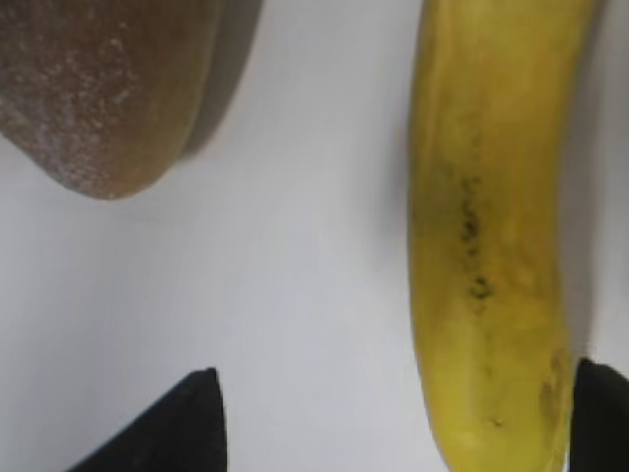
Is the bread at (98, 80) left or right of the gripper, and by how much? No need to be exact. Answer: Best guess: 62 millimetres left.
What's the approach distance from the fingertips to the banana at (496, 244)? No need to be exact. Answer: Close to 28 millimetres.
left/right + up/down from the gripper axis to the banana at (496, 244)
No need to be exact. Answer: The gripper should go 21 millimetres right and 21 millimetres up.
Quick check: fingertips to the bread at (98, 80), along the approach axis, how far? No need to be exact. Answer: Around 50 millimetres forward.
